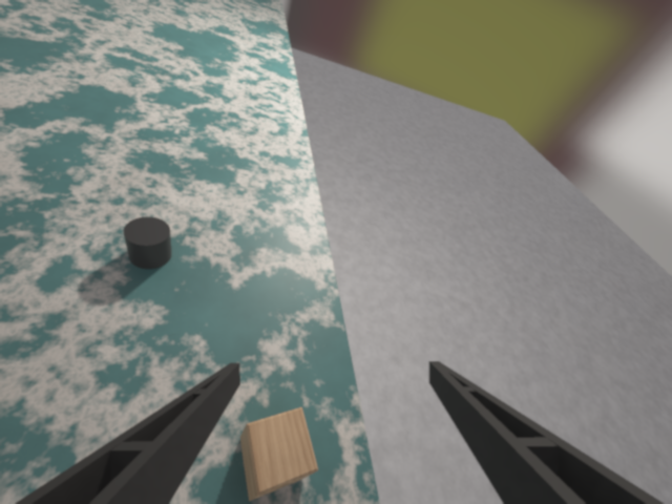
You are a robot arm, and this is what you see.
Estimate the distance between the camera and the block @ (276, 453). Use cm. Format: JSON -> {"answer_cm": 19}
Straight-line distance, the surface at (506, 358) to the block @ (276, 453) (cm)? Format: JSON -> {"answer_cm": 180}
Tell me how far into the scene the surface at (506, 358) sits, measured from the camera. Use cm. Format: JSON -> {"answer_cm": 165}
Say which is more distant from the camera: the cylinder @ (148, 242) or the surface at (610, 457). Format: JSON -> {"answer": "surface at (610, 457)"}
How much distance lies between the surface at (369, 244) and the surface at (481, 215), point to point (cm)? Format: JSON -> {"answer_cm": 134}
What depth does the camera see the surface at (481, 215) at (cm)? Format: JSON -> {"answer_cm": 266}
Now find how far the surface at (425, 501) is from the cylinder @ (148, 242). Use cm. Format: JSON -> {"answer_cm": 129}
